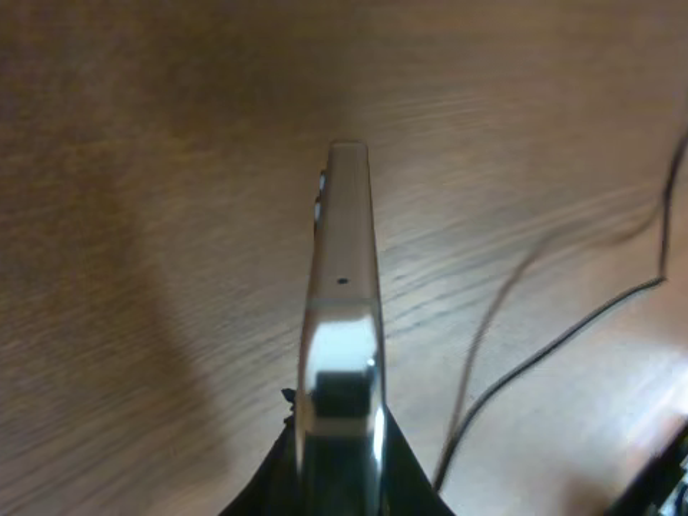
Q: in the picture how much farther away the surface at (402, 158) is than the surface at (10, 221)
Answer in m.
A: The surface at (402, 158) is 0.077 m farther back.
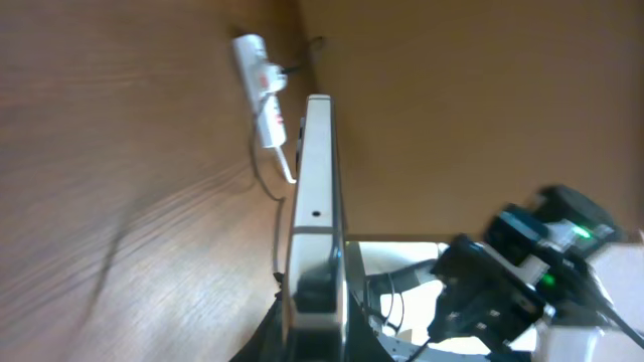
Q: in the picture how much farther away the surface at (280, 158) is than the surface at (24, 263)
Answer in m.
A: The surface at (280, 158) is 0.427 m farther back.
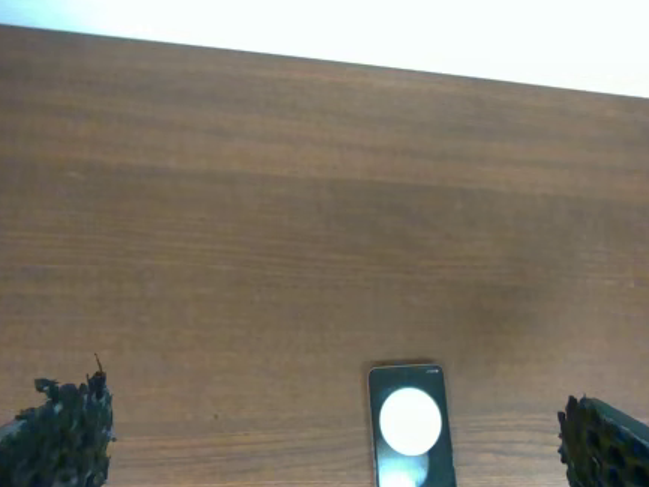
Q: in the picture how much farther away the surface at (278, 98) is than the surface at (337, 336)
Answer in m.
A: The surface at (278, 98) is 0.078 m farther back.
